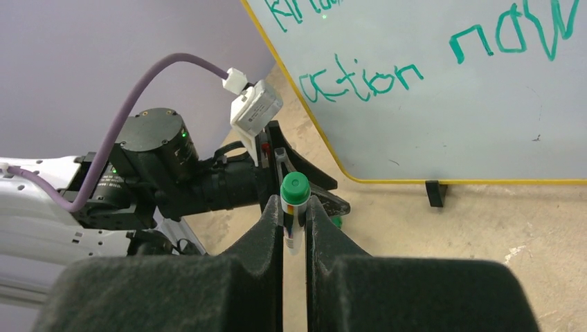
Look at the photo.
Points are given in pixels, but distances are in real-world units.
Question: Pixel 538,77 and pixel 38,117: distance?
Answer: 78.1 cm

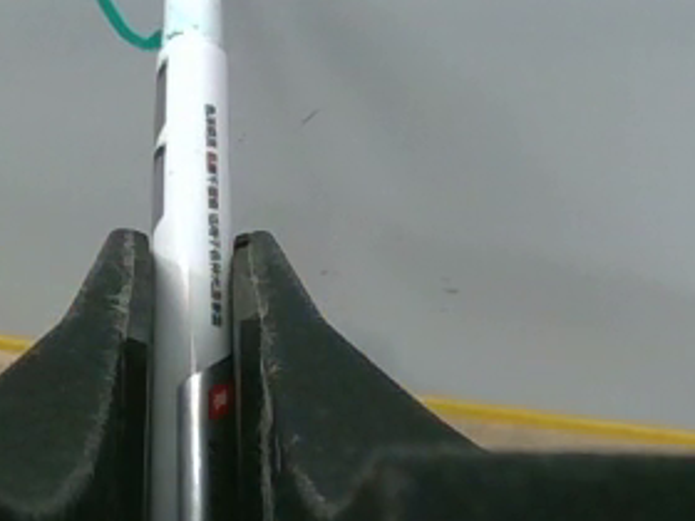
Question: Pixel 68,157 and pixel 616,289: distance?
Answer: 11.9 cm

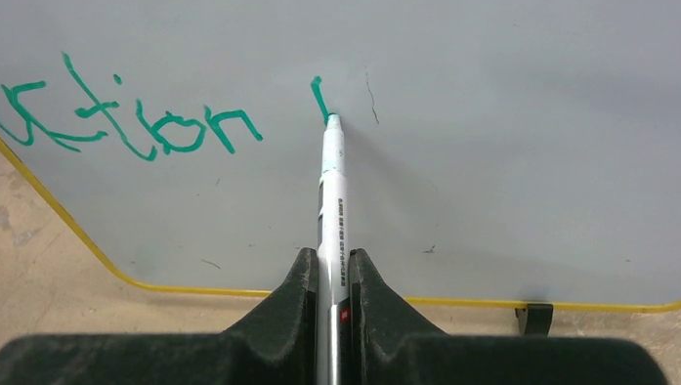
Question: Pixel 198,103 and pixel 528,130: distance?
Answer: 13.0 cm

